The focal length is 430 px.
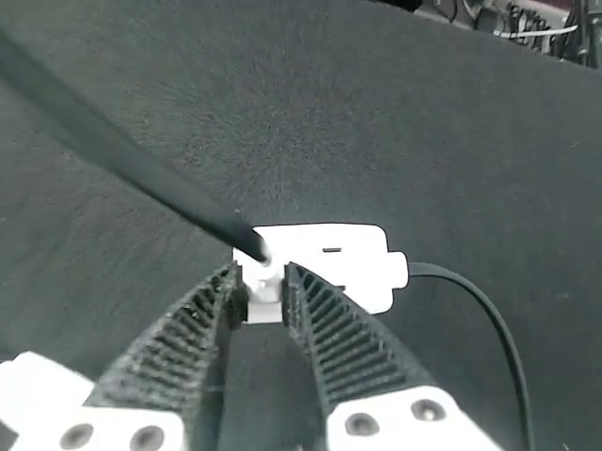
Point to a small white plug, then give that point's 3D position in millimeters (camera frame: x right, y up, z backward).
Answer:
(261, 290), at (-10, -21, -127)

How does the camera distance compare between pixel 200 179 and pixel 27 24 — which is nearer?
pixel 200 179

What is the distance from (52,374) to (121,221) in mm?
76

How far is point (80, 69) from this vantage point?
0.240 m

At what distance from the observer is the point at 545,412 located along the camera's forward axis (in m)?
0.181

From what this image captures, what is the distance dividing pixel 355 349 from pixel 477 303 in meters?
0.129

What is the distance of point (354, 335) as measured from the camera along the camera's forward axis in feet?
0.317

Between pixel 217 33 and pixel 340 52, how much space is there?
0.075m

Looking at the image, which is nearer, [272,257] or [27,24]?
[272,257]

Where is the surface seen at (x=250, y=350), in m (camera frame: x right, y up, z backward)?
(-0.019, -0.056, -0.182)

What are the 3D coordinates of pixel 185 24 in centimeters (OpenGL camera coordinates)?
(-6.7, 11.8, -26.1)

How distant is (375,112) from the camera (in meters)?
0.243

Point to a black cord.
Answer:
[123, 155]

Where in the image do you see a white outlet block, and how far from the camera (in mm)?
(329, 258), 140 mm

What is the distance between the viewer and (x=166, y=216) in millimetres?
206

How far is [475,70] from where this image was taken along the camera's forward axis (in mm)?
263

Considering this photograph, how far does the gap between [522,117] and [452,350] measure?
14.6cm

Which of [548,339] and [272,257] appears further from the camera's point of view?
[548,339]

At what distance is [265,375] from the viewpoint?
0.178 meters

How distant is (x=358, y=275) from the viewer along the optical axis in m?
0.139
